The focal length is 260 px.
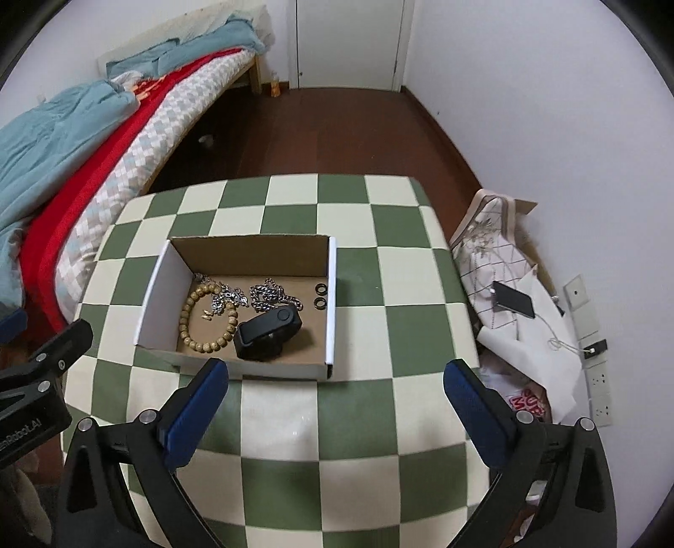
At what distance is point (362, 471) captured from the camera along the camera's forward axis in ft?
0.661

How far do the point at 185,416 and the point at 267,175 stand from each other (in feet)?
3.857

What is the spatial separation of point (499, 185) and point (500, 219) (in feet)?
1.242

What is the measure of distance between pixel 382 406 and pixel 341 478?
0.276 feet

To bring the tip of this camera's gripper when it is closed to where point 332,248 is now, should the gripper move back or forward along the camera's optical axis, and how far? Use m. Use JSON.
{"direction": "forward", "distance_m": 0.106}

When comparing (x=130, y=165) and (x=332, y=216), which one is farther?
(x=130, y=165)

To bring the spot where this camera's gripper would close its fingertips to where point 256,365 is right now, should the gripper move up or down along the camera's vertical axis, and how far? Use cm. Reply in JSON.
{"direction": "down", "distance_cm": 2.5}

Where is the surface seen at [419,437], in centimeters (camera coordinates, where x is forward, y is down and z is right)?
(21.8, 15.0, 8.4)

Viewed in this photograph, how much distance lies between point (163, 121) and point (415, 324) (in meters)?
0.867

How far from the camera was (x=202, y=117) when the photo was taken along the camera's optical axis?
4.747ft

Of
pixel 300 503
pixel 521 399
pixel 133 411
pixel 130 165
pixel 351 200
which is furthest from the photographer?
pixel 521 399

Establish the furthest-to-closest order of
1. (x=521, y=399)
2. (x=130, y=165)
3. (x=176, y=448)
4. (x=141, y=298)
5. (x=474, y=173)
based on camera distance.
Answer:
(x=474, y=173)
(x=521, y=399)
(x=130, y=165)
(x=141, y=298)
(x=176, y=448)

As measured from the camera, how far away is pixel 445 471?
199mm

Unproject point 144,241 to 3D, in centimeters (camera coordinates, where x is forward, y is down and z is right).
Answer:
(32.3, -7.1, -30.0)

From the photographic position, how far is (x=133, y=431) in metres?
0.054

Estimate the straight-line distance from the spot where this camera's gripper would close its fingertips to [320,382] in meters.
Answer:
0.130

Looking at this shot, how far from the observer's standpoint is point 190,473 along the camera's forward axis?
0.606 feet

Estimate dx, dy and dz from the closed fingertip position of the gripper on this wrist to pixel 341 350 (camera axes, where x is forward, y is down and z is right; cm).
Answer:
(13.3, 2.9, 0.6)

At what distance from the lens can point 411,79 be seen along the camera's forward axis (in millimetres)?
1522

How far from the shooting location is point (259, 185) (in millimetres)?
380

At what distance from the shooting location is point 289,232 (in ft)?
1.097

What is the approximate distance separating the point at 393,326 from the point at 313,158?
111.2 centimetres

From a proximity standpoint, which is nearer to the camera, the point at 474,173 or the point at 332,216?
the point at 332,216

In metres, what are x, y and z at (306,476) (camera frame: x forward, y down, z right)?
(0.197, 0.179, -0.028)

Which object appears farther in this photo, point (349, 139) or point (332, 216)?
point (349, 139)

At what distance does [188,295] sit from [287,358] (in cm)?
14.7

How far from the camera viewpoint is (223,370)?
0.103 meters
